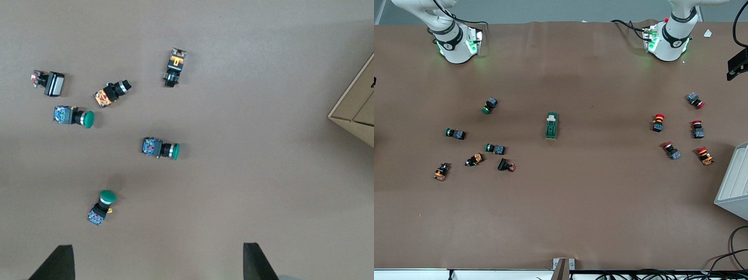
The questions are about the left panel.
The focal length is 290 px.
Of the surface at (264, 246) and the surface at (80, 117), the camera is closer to the surface at (80, 117).
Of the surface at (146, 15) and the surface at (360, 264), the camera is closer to the surface at (146, 15).
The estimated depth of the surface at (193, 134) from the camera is 25.1 in.
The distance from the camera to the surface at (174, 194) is 26.2 in.
